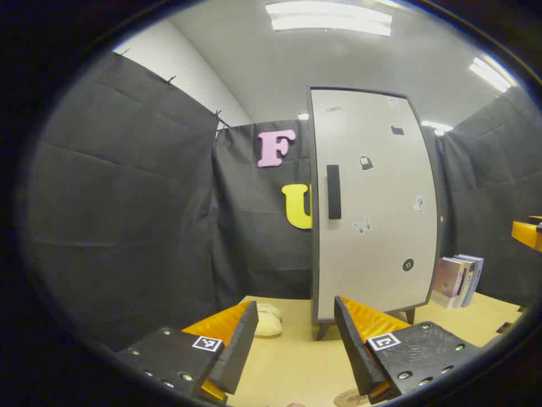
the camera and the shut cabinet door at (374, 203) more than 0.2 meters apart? yes
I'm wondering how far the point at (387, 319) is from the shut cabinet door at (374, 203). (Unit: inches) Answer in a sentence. A string stretched from the shut cabinet door at (374, 203) to the point at (387, 319) would measure 14.5 inches.
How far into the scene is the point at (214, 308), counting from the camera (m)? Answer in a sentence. Looking through the camera, the point at (214, 308) is about 0.922 meters away.
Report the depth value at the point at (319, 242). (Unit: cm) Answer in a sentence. Measured from the camera, the point at (319, 242) is 40.8 centimeters away.
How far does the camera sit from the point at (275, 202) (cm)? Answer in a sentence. The point at (275, 202) is at a depth of 107.1 centimeters.
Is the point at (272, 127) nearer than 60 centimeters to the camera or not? no
